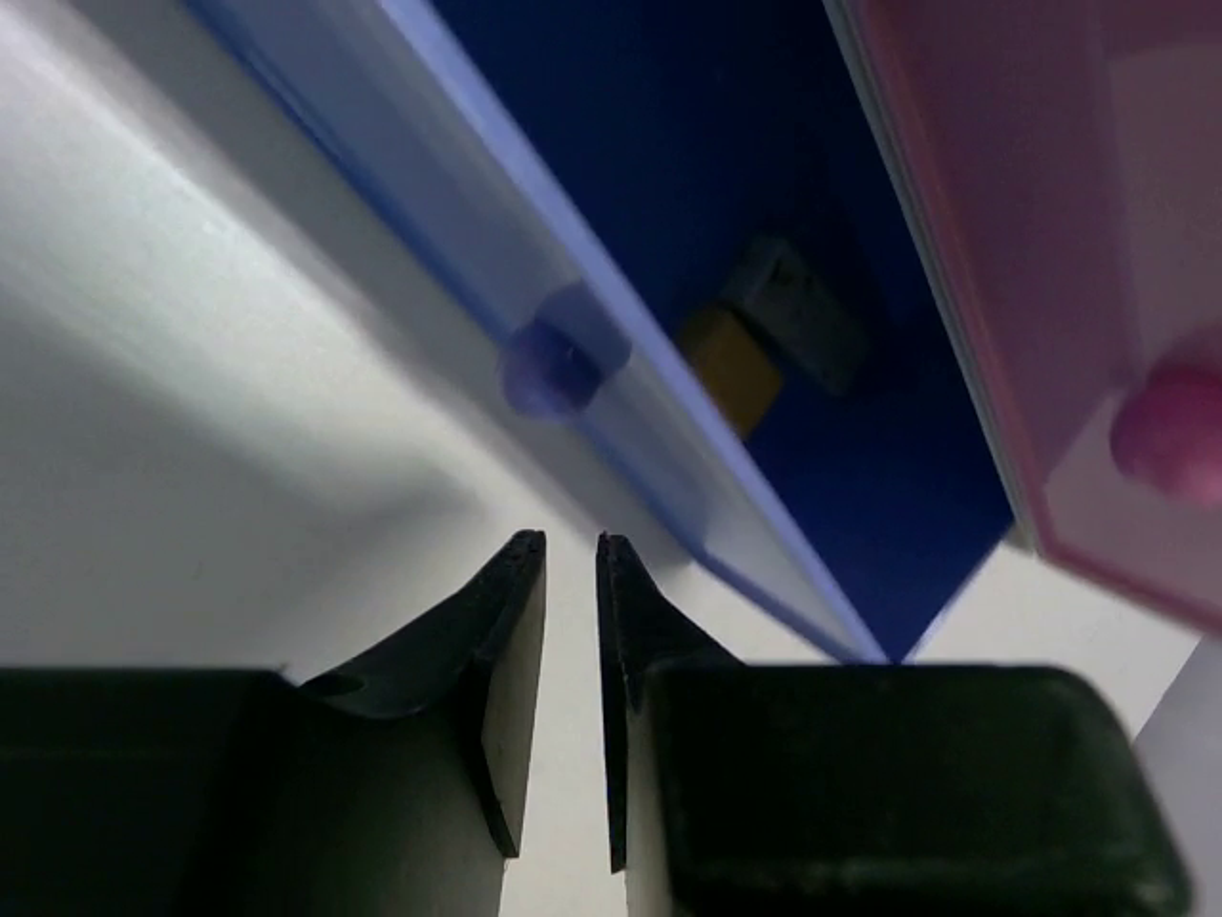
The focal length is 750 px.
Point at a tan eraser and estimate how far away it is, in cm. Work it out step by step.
Location: (736, 367)
Opposite edges: (695, 318), (765, 411)
Size in the image = √((765 − 695)² + (411 − 318)²) = 116 px
Actual size ≈ 3.3 cm
Distance from the camera = focal length × actual size ÷ size in the image = 750 × 3.3 ÷ 116 = 21.3 cm
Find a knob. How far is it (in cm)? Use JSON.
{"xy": [554, 363], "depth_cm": 13.4}
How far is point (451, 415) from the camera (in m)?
0.175
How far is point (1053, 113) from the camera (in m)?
0.092
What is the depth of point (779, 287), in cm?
19.9
